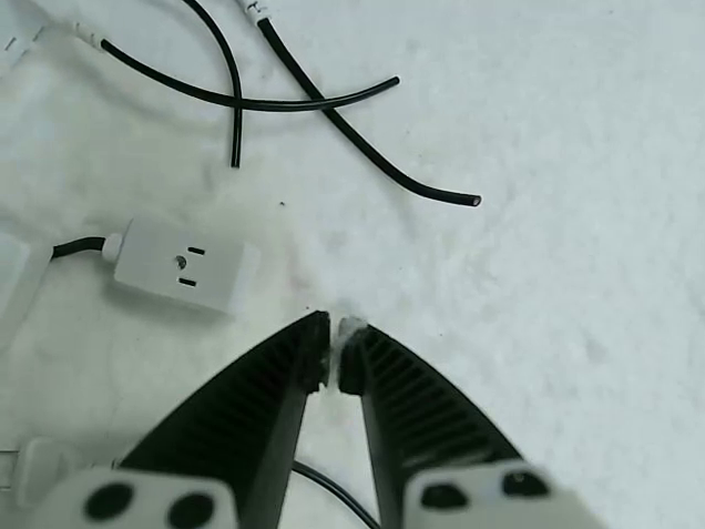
**How far apart, point to point, are the spot at pixel (x=115, y=477) and the spot at pixel (x=487, y=94), in mm?**
199 millimeters

**The spot at pixel (x=492, y=34) is how far from the camera, in mm?**
219 millimeters

**420 millimeters — is the spot at pixel (x=225, y=41) closer than that to the camera? (yes/no)**
yes

**Quick one: depth of the spot at pixel (x=509, y=149), in mm?**
213 millimeters

**Compute the depth of the spot at pixel (x=427, y=345) in camera coordinates. (in mm)**
201 millimeters

**Of the spot at pixel (x=529, y=145) and the spot at pixel (x=115, y=477), which one is farther from the camera?**
the spot at pixel (x=529, y=145)

